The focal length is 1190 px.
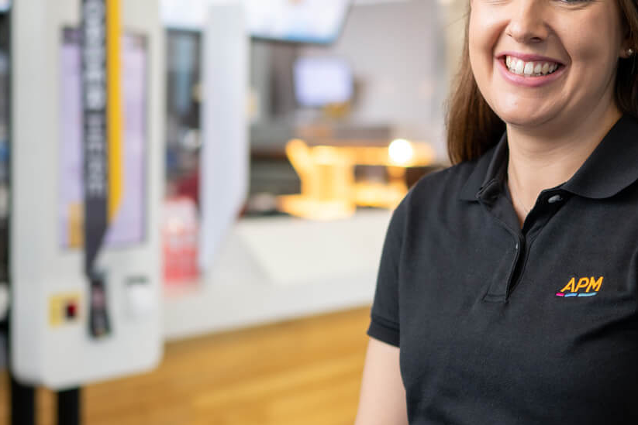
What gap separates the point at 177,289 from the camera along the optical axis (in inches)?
165

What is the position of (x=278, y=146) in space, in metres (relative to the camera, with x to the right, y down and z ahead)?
(-0.30, -0.49, 8.85)

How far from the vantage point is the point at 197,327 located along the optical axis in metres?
3.99

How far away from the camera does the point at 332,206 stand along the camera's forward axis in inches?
304

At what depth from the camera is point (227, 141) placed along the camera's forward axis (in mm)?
4478

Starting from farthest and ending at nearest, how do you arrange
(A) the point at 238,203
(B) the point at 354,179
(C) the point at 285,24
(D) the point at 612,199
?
(B) the point at 354,179
(C) the point at 285,24
(A) the point at 238,203
(D) the point at 612,199

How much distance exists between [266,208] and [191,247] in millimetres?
2649

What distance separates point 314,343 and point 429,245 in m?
3.34

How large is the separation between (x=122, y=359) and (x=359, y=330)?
1689 millimetres

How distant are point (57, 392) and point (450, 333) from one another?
7.63 ft

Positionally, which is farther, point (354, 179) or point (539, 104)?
point (354, 179)

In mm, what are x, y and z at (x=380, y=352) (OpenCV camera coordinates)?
(77, 174, 1480)

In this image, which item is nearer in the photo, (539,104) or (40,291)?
(539,104)

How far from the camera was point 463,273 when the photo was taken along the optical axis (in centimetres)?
136

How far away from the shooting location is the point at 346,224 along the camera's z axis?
5.26 m

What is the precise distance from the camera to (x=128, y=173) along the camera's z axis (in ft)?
11.4

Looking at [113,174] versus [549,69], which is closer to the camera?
[549,69]

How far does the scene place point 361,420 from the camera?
151cm

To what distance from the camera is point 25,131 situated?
10.6 feet

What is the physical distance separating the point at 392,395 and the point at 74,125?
2.05m

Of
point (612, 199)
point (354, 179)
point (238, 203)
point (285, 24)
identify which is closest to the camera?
point (612, 199)

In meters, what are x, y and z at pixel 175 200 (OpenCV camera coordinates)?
(-0.61, -0.05, 5.10)

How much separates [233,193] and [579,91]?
127 inches
